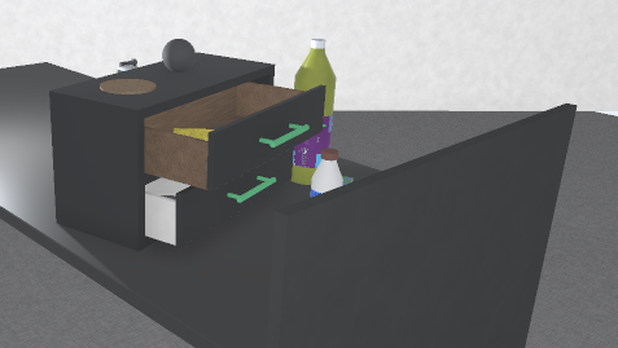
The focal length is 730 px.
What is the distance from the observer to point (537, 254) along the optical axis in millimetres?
1502

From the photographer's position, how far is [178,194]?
120.2 cm

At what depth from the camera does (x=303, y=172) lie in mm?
1604

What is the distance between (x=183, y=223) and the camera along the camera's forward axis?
122.2 cm

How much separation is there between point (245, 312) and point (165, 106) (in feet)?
1.251

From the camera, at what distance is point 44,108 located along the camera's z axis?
2038 mm

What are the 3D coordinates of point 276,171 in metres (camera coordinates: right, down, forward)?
(-0.067, -0.005, 1.507)

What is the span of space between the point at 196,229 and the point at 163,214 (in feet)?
0.224

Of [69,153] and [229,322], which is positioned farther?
[69,153]

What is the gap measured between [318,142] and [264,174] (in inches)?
6.87

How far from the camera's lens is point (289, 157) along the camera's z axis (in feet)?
5.079

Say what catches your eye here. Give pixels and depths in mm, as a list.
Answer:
- ball (179, 54): 1389 mm
- coaster (127, 86): 1286 mm

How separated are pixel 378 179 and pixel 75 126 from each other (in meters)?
0.562

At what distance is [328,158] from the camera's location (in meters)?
1.279

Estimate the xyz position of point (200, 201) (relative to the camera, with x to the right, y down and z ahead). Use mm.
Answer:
(-189, 48, 1257)

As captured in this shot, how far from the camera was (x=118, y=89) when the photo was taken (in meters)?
1.256

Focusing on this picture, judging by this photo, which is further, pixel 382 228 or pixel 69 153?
pixel 69 153
